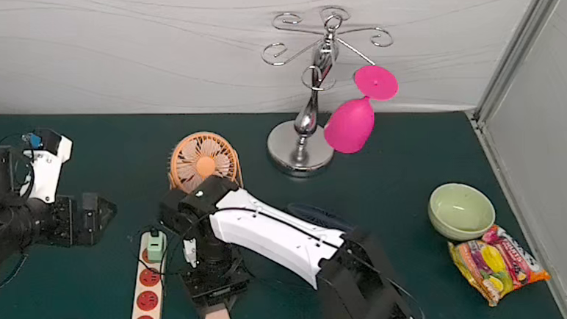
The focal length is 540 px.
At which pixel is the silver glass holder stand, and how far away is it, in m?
(300, 148), 1.162 m
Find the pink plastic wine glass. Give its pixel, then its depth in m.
(349, 126), 0.999 m
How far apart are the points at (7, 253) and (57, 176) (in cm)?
14.5
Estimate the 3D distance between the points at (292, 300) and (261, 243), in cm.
32.0
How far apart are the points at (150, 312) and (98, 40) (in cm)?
55.2
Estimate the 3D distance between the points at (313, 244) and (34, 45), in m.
0.761
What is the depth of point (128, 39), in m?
1.102
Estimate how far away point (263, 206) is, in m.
0.705
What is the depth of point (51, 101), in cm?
123.0
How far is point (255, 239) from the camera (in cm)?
68.3
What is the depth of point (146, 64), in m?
1.161
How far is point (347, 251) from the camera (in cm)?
63.9
